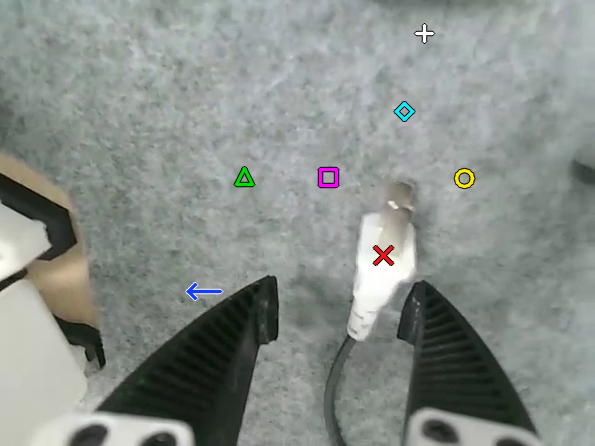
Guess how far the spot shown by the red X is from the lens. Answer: 11.9 centimetres.
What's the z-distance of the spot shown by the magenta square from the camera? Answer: 12.0 centimetres.
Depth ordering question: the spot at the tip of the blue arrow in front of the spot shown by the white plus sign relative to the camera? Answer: No.
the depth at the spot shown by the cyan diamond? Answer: 10.9 centimetres.
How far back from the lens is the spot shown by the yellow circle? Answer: 11.5 centimetres.
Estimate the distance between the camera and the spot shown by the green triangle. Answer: 12.3 centimetres.
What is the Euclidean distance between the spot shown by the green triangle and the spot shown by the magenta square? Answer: 2.5 centimetres.
